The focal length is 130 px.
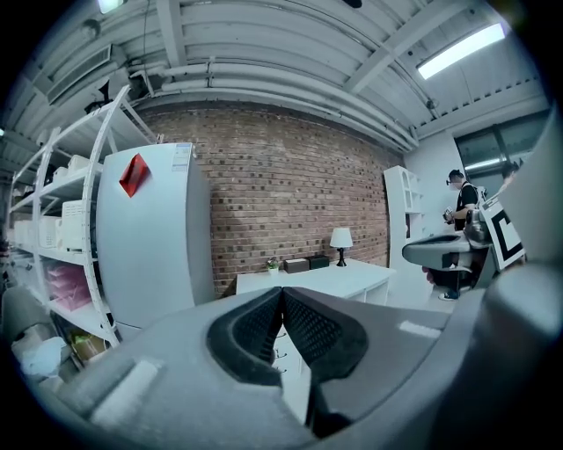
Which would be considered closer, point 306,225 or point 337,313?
point 337,313

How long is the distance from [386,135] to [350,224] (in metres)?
1.81

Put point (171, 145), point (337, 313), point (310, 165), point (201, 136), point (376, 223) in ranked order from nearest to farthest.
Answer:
point (337, 313), point (171, 145), point (201, 136), point (310, 165), point (376, 223)

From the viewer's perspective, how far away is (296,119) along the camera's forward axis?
4.323 feet

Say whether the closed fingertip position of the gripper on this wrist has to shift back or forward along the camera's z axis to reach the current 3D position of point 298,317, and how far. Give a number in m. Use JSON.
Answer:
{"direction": "back", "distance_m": 0.025}

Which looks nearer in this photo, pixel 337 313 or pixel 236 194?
pixel 337 313

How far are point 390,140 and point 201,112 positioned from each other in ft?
9.27

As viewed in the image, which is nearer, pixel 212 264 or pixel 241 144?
pixel 212 264

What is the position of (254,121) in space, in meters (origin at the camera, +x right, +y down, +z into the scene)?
(-0.280, -1.067, 1.169)

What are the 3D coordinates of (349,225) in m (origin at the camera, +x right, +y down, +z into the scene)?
(0.798, 0.007, 1.481)

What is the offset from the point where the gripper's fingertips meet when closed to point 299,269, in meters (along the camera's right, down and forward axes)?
(0.142, 0.328, 0.995)

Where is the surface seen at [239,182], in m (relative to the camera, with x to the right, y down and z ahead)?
(-0.369, -0.373, 1.115)

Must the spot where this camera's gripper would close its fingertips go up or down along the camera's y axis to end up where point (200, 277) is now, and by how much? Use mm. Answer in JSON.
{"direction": "down", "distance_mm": 224}

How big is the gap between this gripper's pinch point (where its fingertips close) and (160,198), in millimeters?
606

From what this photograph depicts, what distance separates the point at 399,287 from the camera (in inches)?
57.69

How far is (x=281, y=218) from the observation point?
1.22 metres

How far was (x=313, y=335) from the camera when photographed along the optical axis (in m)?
0.07

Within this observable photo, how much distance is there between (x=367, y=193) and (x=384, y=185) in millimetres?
549

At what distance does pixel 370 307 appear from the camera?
0.213ft

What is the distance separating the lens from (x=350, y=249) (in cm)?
147.6

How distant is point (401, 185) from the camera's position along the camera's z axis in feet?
4.79

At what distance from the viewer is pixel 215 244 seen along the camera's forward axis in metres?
1.03

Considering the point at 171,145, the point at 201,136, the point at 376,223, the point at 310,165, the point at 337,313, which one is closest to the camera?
the point at 337,313

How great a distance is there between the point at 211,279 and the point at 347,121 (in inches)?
95.50

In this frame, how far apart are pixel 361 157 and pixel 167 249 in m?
2.23

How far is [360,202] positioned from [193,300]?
72.99 inches

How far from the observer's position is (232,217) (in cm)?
108.8
